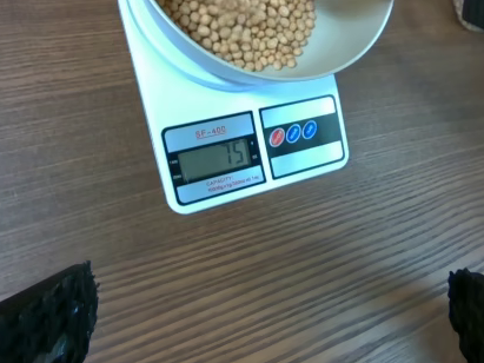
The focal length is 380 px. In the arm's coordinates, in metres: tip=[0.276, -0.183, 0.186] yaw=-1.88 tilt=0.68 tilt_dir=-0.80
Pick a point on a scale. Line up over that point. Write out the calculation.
Scale: pixel (246, 138)
Where the gripper would land: (182, 231)
Error right in the picture ≈ 0.041 m
Error up in the picture ≈ 0.069 m
Picture right, in the arm's axes = (cos(yaw), sin(yaw)) = (cos(-1.88), sin(-1.88)) = (-0.304, -0.953)
Picture up, in the arm's axes = (-sin(yaw), cos(yaw)) = (0.953, -0.304)
Move = error right · picture right + error up · picture up = 0.041 · (-0.304, -0.953) + 0.069 · (0.953, -0.304) = (0.053, -0.060) m
Goal = tip + move = (0.276, -0.183) + (0.053, -0.060) = (0.329, -0.243) m
Distance to move = √(0.053² + (-0.060)²) = 0.080 m
Lined up already (within 0.02 m)? 0.080 ≥ 0.02, so no
